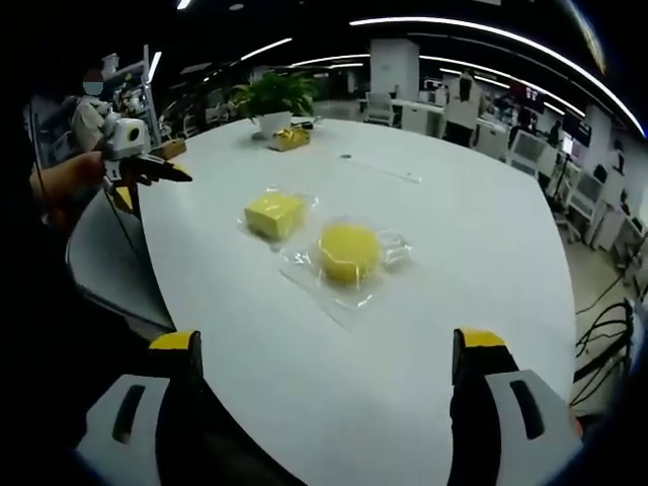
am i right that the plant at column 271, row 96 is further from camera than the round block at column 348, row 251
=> Yes
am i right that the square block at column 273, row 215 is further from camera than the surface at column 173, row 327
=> Yes
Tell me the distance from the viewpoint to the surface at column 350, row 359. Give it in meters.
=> Roughly 0.20 meters
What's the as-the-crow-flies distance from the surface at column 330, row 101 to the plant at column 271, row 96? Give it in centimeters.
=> Roughly 499 centimeters
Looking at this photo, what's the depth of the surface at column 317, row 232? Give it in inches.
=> Roughly 14 inches
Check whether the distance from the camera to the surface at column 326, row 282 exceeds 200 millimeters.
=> Yes
